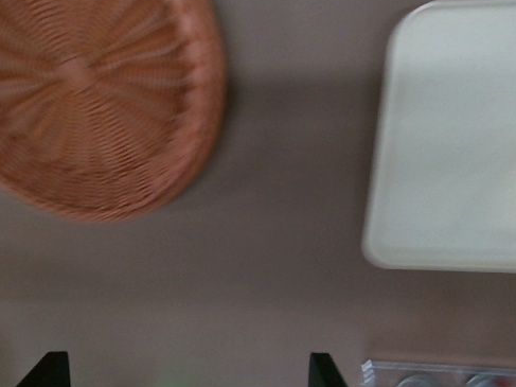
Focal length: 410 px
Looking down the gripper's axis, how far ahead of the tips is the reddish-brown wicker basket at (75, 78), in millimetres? 279 millimetres forward.
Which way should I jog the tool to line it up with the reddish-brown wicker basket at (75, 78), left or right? The reddish-brown wicker basket at (75, 78)? left.
